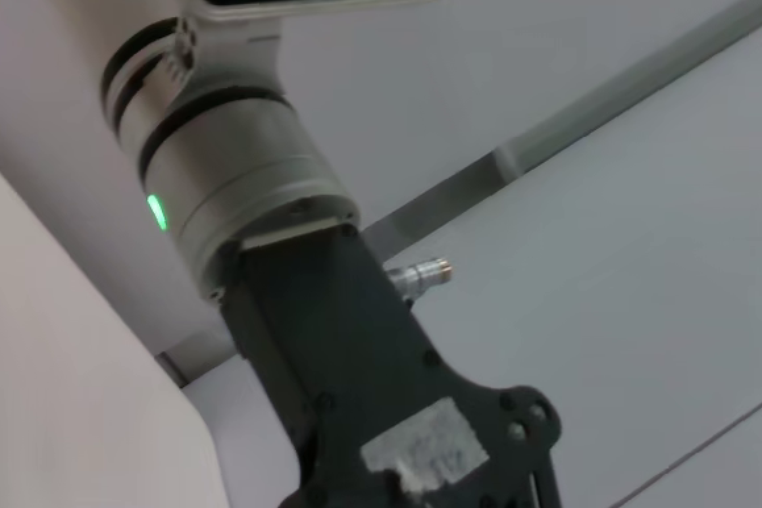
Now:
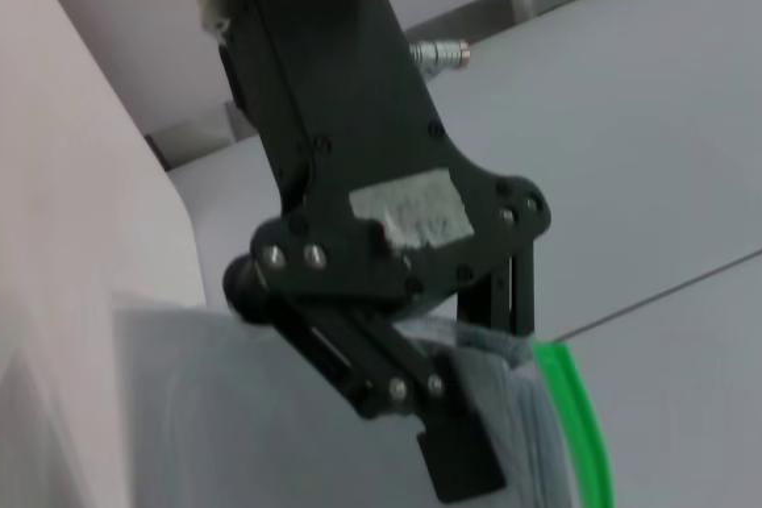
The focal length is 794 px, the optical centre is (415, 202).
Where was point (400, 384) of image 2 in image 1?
out of view
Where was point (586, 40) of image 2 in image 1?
[572, 191]
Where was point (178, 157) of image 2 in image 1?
[193, 367]
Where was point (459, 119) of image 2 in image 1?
[464, 286]
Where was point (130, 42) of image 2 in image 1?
[136, 269]
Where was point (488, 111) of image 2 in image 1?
[491, 274]
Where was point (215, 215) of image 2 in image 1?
[235, 425]
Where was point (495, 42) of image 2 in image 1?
[486, 206]
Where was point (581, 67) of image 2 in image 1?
[572, 218]
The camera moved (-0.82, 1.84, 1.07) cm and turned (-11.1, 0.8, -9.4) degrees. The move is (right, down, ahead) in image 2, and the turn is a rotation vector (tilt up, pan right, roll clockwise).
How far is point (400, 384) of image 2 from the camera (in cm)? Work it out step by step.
In image 1: out of view, so can't triangulate
Estimated depth ≈ 16.0 cm
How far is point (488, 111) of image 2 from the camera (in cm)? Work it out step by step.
In image 1: (491, 274)
Lens distortion: small
Without the rotation = (491, 274) rotated by (11.1, -0.8, 9.4) degrees = (480, 131)
Disparity in y = 131 − 111 = 20 px
Pixels from centre = 131 − 202 = -71 px
Depth = (focal length × move down − pixels from centre × move ahead) / disparity = (794 × 1.84 − (-71) × 1.07) / 20 = (1460.96 − (-75.97)) / 20 = 1536.93 / 20 = 76.8 cm
